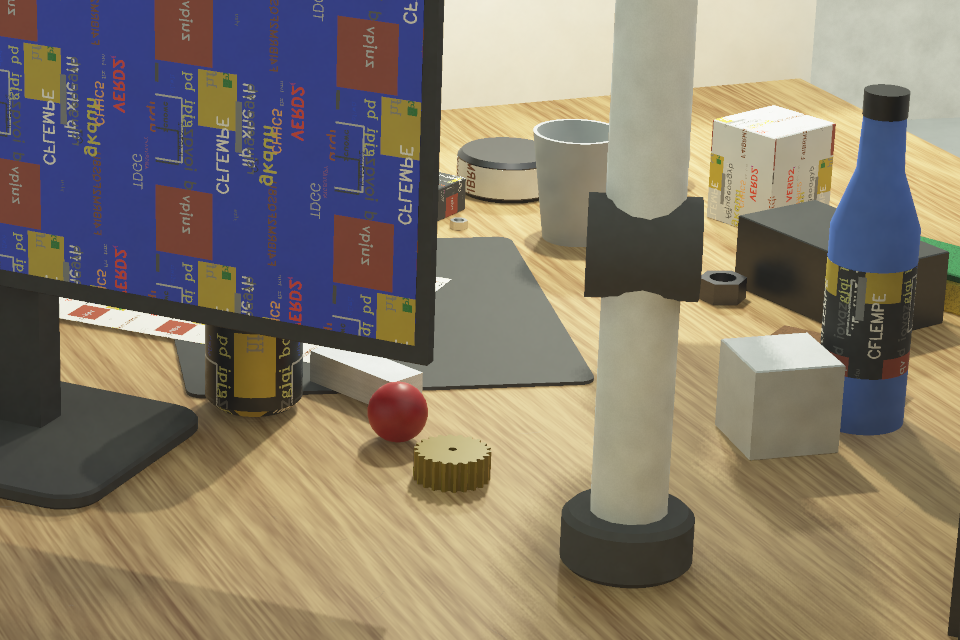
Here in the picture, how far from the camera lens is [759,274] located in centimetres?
213.9

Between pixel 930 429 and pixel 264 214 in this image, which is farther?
pixel 930 429

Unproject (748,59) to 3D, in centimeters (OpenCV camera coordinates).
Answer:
(25.9, -25.2, 272.2)

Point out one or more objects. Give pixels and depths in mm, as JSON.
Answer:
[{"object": "bottle", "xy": [874, 270], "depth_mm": 1849}, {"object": "cube", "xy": [779, 396], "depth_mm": 1829}]

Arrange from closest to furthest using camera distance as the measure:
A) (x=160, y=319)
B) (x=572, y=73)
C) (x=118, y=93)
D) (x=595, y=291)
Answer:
1. (x=595, y=291)
2. (x=118, y=93)
3. (x=160, y=319)
4. (x=572, y=73)

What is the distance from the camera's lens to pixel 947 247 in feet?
7.126

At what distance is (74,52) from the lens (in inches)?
67.53

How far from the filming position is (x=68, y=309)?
2.057 metres

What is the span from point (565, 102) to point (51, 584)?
3.682 feet

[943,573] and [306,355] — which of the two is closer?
[943,573]

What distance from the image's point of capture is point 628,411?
1.628m

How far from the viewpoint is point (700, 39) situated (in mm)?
2693

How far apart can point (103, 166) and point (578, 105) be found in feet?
3.163

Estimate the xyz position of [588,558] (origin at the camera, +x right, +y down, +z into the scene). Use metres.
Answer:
(0.064, 0.140, 1.650)

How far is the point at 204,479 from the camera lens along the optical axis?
1781mm

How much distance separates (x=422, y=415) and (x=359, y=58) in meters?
0.292

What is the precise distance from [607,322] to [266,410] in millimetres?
334

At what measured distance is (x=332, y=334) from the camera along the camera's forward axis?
170.4cm
